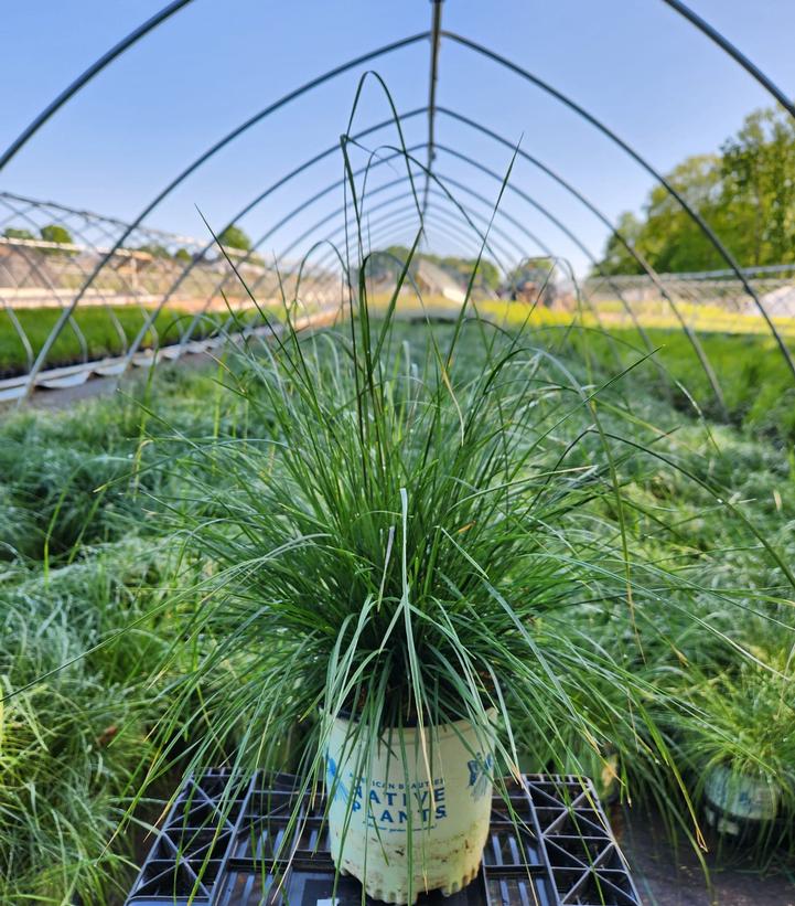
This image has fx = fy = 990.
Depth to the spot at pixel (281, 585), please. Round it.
96 cm
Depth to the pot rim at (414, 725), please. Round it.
92 cm
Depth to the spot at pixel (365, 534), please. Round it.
94 cm
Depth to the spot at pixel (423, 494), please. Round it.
97 cm
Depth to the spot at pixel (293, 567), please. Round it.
95 cm
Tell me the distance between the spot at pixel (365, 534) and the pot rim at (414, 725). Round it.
18 cm
